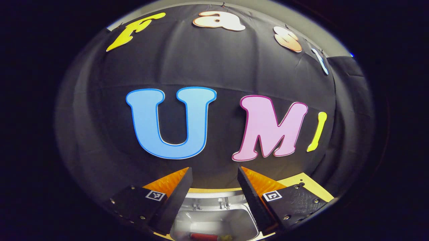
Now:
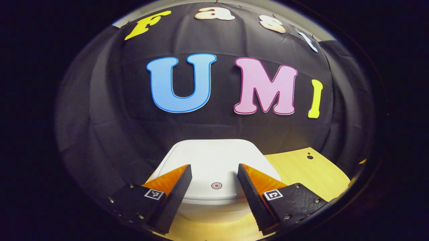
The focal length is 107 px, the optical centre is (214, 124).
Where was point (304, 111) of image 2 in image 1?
[303, 147]
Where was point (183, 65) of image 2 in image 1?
[172, 103]
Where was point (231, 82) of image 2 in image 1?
[232, 127]
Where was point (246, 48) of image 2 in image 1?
[256, 80]
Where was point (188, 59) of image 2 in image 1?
[178, 95]
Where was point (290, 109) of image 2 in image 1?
[290, 150]
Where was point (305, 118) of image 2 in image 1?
[303, 153]
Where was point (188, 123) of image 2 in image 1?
[180, 168]
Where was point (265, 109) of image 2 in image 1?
[265, 155]
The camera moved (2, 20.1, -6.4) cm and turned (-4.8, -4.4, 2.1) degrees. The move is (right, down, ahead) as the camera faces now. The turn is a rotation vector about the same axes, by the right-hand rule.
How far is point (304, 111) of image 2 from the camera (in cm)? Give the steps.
Same point in image 1: (303, 147)
Lens distortion: too large to triangulate
Depth by eye ≈ 49.1 cm
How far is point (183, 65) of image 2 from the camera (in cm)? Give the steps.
Same point in image 1: (172, 103)
Lens distortion: too large to triangulate
Depth by eye ≈ 41.1 cm
